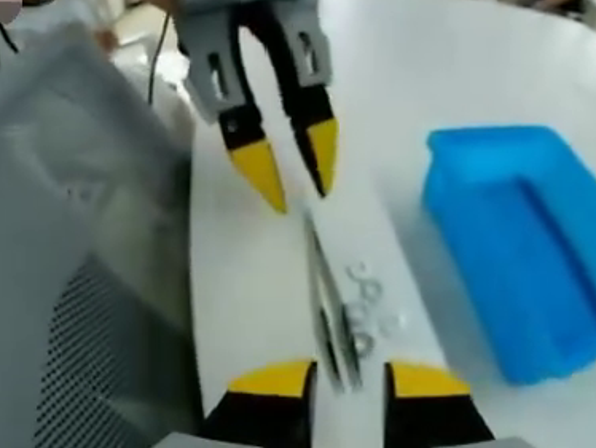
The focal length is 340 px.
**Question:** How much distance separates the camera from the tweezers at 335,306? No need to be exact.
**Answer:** 19 cm

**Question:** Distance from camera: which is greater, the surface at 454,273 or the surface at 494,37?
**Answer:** the surface at 494,37

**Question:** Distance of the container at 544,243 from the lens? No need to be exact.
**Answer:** 20 cm

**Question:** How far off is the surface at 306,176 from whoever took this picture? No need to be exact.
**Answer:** 26 cm

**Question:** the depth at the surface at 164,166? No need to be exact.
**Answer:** 26 cm

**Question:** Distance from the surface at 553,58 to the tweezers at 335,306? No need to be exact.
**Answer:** 62 cm

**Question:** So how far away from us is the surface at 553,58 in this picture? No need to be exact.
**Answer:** 43 cm

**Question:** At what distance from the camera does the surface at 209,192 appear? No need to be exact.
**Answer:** 25 cm

